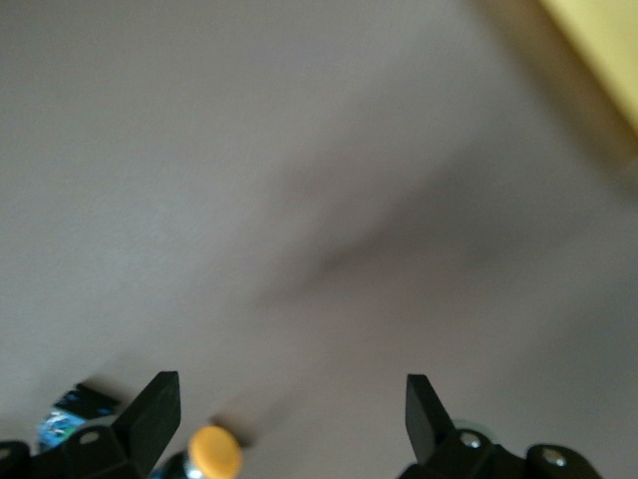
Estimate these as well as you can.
Measured point to point, the orange-yellow cap @ (x=215, y=451) and point (x=328, y=367) are 9.3 cm apart.
From where the picture was taken, the orange-yellow cap @ (x=215, y=451) is about 25.7 cm away.
From the look of it, point (x=99, y=261) is 25.1 cm from the camera.
